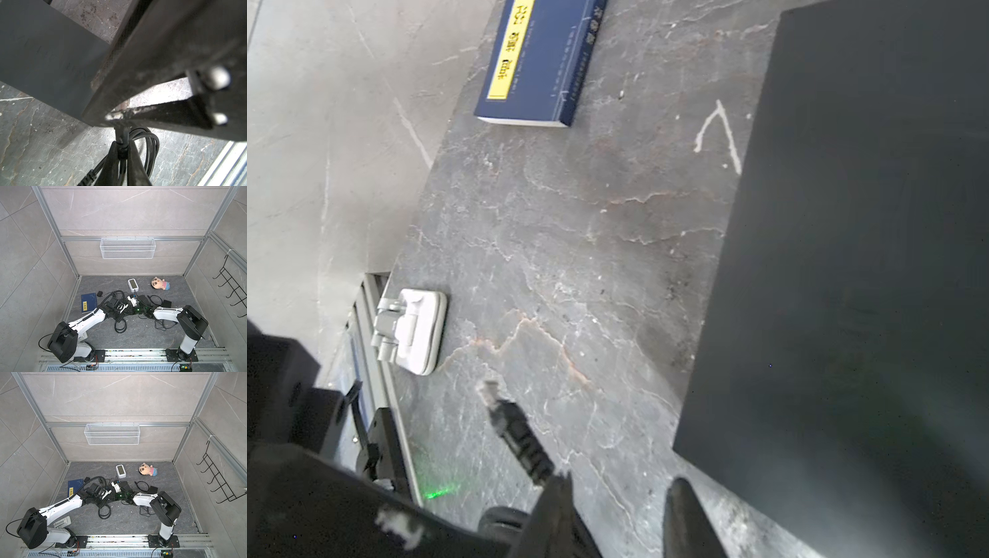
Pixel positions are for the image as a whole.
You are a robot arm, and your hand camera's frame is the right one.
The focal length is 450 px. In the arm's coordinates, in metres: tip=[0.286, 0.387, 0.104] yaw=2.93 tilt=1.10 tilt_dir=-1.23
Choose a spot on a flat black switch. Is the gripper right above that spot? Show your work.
Flat black switch: at (941, 253)
Spot straight below the gripper: (767, 477)
Error right in the image ≈ 0.059 m
Error up in the image ≈ 0.051 m
Image right, in the arm's axes = (cos(yaw), sin(yaw)) = (cos(2.93), sin(2.93)) = (-0.978, 0.210)
Image up, in the arm's axes = (-sin(yaw), cos(yaw)) = (-0.210, -0.978)
Move = error right * image right + error up * image up = 0.059 * (-0.978, 0.210) + 0.051 * (-0.210, -0.978) = (-0.068, -0.037) m
New position = tip + move = (0.286, 0.387) + (-0.068, -0.037) = (0.218, 0.350) m
Length of the move = sqrt((-0.068)^2 + (-0.037)^2) = 0.077 m
Lined up (within 0.02 m)? 0.077 >= 0.02, so no
